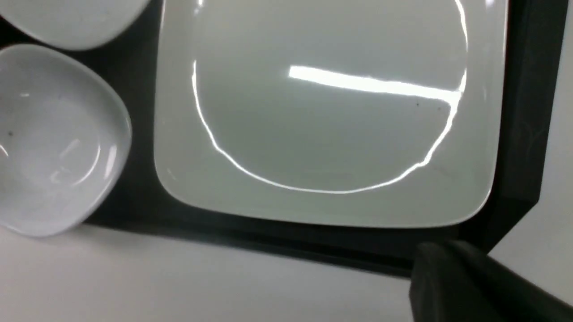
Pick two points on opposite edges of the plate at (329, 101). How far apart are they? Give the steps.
Physical size ≈ 25.2 cm
Edge pixels: (156, 113), (500, 113)
Apparent size = 500 − 156 = 344 px
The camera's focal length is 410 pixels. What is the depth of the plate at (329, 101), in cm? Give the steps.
Distance = focal length × physical size ÷ apparent size = 410 × 25.2 ÷ 344 = 30.0 cm
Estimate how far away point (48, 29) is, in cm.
30.9
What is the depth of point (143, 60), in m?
0.31
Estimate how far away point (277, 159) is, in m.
0.30
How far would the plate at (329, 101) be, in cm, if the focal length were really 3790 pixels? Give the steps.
Distance = focal length × physical size ÷ apparent size = 3790 × 25.2 ÷ 344 = 277.6 cm
